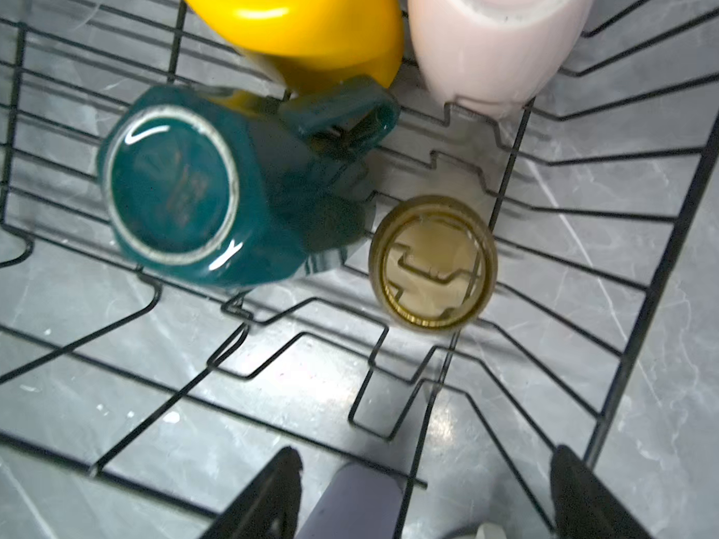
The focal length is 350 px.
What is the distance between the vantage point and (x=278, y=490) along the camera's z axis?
8.5 cm

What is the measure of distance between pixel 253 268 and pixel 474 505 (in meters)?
0.249

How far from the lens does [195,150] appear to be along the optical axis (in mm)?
120

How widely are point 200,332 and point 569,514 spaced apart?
27.7 centimetres

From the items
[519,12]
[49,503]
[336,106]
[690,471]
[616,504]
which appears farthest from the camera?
[49,503]

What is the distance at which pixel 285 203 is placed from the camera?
0.416ft

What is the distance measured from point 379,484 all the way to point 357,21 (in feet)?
0.882

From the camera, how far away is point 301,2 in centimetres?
12.3

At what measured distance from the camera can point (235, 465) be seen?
30.6cm

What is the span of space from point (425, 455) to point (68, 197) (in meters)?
0.325

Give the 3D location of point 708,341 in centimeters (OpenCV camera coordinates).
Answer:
(24.0, 4.8, 20.2)

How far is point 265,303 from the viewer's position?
0.278 m

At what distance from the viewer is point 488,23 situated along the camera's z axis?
0.333ft

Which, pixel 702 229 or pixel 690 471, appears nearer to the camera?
pixel 702 229

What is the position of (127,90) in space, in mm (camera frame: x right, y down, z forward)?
(-160, -119, 280)

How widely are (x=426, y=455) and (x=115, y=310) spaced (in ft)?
0.862

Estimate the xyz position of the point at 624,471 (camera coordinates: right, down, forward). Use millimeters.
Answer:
(195, 141, 228)

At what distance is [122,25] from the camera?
0.896 ft

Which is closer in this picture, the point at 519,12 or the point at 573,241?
the point at 519,12

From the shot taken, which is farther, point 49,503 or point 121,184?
point 49,503

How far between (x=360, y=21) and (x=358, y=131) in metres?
0.064

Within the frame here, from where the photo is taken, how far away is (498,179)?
22.3 centimetres

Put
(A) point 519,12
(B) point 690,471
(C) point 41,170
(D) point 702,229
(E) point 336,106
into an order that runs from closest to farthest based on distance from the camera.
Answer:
1. (A) point 519,12
2. (E) point 336,106
3. (D) point 702,229
4. (B) point 690,471
5. (C) point 41,170
